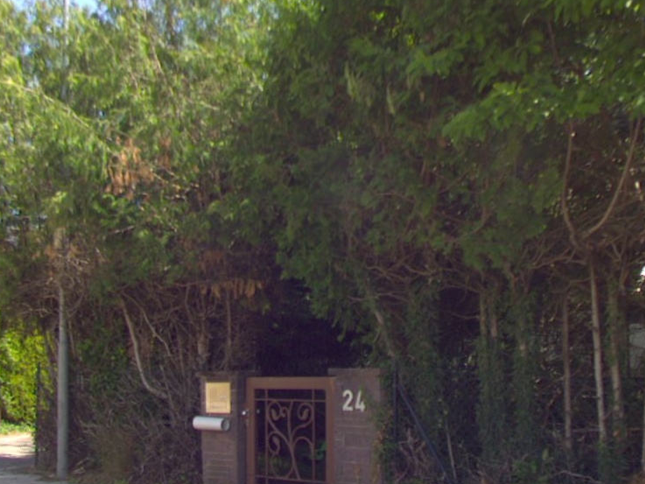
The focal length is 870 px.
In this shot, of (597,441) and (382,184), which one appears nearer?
(382,184)

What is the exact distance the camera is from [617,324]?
21.3ft

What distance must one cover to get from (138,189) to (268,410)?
9.81 feet

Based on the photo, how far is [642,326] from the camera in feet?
22.6

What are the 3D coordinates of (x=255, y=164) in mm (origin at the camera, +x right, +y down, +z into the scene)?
(-587, -642, 7661)

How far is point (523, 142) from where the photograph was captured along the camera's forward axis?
19.9 ft

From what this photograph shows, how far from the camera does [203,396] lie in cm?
870

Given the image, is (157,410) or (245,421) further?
(157,410)

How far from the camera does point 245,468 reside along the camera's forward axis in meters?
8.39

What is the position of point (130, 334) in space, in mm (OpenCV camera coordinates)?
(-2138, 1003, 9602)

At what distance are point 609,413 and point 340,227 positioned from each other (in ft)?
8.69

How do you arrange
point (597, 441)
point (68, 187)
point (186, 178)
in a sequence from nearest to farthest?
point (597, 441) → point (186, 178) → point (68, 187)

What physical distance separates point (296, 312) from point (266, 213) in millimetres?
2491

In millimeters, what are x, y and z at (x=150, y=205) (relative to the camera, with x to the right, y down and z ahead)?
(-1687, -346, 8554)

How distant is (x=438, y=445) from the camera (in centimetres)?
735

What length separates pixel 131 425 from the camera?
9.56 metres

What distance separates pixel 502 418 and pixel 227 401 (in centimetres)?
285

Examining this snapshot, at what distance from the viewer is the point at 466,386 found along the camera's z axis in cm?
769

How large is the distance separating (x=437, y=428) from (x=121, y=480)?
400cm

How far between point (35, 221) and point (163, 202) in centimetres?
266

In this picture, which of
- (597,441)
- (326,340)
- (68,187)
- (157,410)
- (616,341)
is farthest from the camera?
(326,340)

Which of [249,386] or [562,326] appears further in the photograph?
[249,386]

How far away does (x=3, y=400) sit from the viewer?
16.8 meters
